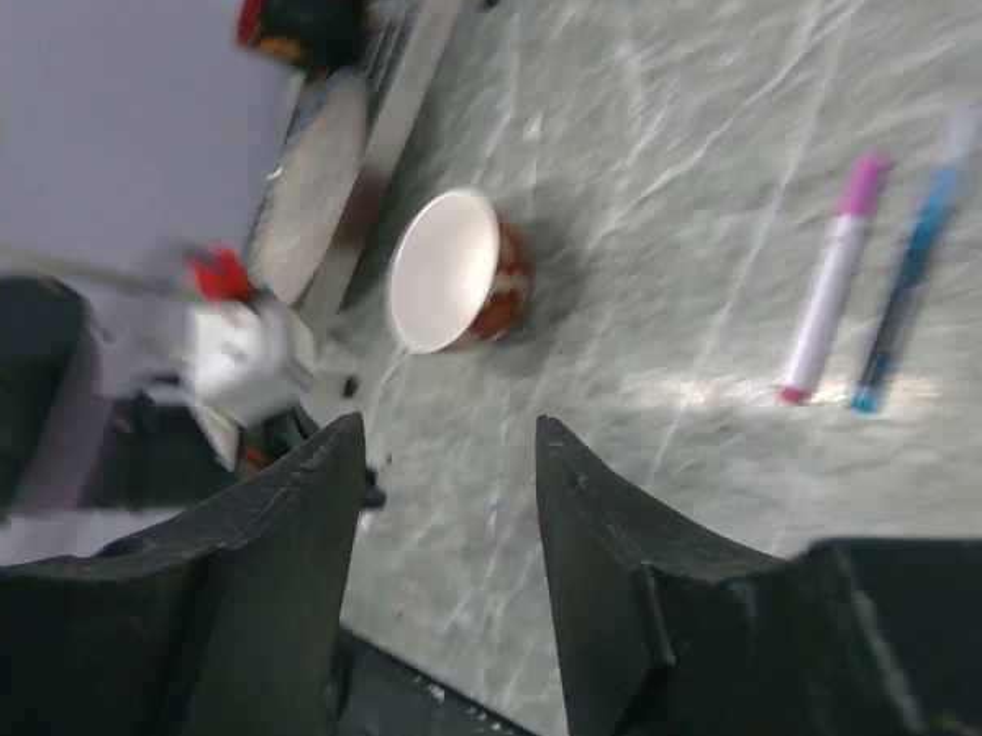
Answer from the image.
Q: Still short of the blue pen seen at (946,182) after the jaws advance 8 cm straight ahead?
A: yes
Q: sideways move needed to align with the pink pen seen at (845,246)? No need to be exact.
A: 18 cm to the right
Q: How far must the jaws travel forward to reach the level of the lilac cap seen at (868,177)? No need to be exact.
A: 17 cm
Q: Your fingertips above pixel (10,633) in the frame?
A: yes
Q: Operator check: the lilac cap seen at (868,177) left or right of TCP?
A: right
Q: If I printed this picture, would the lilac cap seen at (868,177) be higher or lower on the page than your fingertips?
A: higher
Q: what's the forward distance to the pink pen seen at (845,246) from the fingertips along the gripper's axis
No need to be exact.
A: 15 cm
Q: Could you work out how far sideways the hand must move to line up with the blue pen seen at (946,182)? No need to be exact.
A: 21 cm to the right
